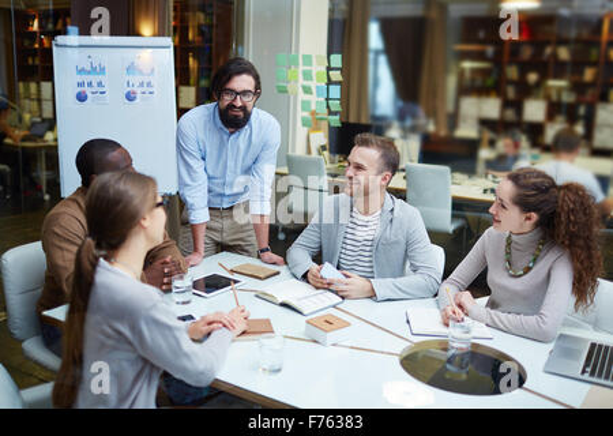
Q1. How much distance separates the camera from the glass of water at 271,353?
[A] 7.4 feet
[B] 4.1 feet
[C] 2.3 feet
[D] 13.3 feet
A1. A

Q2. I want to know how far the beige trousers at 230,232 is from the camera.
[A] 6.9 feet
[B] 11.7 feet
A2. B

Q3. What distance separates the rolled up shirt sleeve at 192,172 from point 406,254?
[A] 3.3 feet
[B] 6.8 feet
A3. A

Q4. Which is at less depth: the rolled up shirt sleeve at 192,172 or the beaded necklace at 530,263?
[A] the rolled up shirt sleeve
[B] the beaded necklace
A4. B

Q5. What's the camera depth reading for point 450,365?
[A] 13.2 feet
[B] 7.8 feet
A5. B

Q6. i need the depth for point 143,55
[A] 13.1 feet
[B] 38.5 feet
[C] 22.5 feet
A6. A

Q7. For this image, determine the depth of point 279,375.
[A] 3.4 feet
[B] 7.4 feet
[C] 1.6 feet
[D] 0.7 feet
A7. B

